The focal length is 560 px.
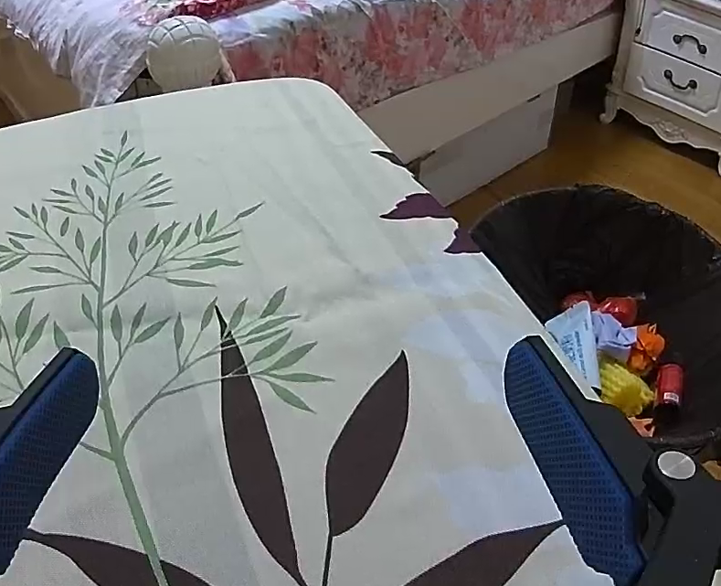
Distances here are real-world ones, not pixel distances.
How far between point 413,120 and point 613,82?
1.124m

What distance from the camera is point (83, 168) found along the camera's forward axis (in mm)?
355

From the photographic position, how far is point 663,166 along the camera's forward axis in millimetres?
1666

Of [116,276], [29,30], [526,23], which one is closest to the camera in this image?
[116,276]

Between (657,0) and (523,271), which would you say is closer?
(523,271)

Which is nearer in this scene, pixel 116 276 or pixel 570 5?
pixel 116 276

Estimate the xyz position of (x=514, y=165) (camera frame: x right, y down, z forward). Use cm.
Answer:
(46.6, -36.6, 159.8)

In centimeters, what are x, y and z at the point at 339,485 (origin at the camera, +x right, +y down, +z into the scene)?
(-0.7, 7.5, 20.7)

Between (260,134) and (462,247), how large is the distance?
0.180 m

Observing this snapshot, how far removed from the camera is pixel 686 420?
14.77 inches

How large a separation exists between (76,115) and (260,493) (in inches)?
14.68

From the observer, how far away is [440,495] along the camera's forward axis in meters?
0.208

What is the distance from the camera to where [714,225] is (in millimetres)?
1437

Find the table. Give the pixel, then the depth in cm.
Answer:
(18, 207), 31.8 cm

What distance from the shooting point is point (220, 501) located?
19.7 centimetres

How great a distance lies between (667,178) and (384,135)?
113.2 centimetres

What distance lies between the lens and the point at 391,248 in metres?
0.315

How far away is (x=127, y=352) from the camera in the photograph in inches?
9.59
